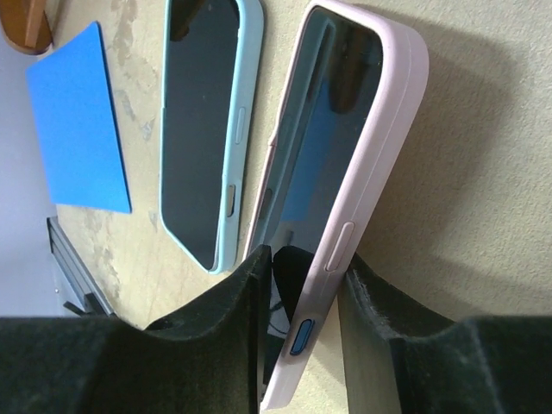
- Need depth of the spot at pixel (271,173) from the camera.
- 149 mm
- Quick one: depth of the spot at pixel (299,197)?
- 129 mm
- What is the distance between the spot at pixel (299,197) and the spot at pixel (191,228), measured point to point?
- 118 mm
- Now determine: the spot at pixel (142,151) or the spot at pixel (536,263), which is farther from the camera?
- the spot at pixel (142,151)
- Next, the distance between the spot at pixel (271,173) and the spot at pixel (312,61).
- 45 mm
